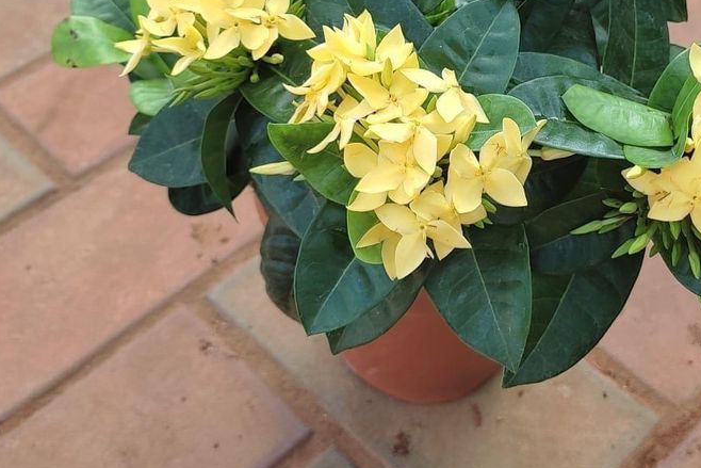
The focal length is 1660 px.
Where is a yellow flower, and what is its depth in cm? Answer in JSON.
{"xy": [414, 234], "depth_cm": 63.3}
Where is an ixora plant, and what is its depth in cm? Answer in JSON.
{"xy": [467, 84], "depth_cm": 68.5}
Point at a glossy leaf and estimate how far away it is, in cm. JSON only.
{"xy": [635, 19], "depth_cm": 72.2}
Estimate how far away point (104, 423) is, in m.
0.882
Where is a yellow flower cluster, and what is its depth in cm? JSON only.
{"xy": [409, 143], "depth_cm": 62.2}
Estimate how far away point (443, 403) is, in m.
0.890
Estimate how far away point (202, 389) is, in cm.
89.9
